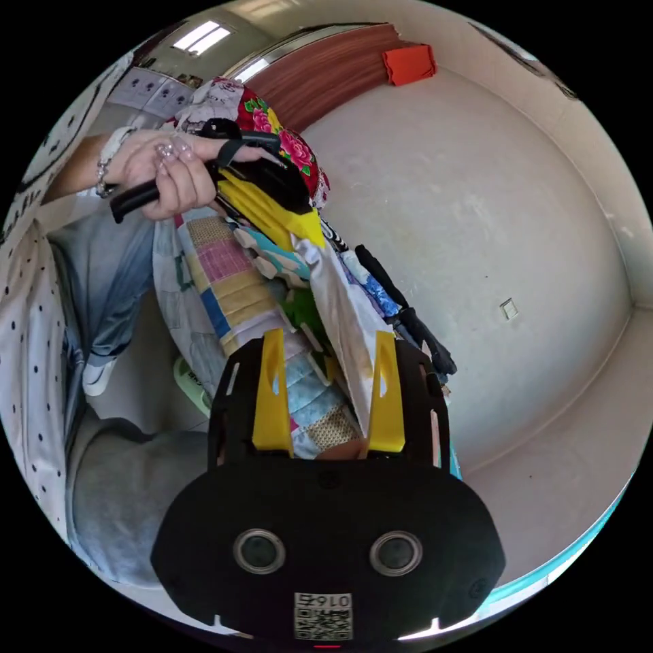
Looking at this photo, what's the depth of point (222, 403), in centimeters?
7.0 cm.
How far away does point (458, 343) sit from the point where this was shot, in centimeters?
108.1 cm.
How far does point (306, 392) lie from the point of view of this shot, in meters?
0.233 m.
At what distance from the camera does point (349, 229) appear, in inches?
47.0 in.
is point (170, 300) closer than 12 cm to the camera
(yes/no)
No.
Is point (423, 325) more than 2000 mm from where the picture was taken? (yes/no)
No.
